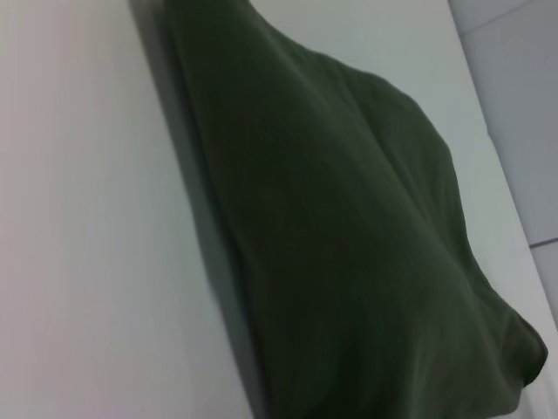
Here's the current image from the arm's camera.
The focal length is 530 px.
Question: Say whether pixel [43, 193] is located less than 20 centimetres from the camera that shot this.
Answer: Yes

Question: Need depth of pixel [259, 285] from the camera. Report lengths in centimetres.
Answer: 20.9

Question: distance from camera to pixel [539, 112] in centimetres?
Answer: 81.4

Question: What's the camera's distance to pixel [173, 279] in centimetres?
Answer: 17.5

